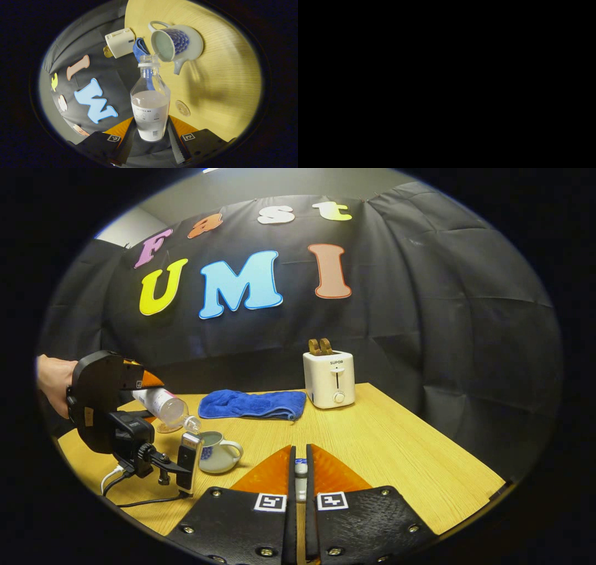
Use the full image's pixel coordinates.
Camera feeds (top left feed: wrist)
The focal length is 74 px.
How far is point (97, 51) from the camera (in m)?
0.446
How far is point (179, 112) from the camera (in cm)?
36.9
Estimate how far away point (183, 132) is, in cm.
7.2
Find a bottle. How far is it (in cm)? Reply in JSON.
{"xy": [150, 105], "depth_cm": 9.0}
